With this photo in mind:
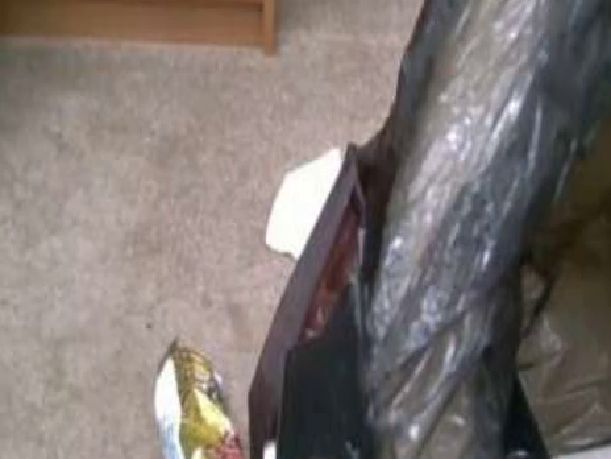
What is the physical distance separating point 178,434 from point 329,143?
397 mm

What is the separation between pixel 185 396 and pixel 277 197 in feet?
0.861

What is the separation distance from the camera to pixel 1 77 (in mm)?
867

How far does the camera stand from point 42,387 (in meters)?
0.561

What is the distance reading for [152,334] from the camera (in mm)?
604

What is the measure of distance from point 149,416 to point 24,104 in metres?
0.426

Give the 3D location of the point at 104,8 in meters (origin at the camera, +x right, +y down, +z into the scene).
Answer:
(-0.276, -0.226, 0.932)

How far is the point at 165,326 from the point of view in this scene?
0.609m

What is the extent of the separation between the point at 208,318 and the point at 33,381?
157 millimetres

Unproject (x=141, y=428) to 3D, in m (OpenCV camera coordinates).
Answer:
(-0.136, 0.125, 0.540)

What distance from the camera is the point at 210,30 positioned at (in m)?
0.942

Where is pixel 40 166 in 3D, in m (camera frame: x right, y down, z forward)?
(-0.300, -0.051, 0.756)

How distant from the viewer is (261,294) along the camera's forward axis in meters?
0.637

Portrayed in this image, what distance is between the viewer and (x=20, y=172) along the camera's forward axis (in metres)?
0.747

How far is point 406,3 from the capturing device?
105.6cm

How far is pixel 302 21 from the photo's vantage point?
100.0cm

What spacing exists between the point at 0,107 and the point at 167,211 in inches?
10.63
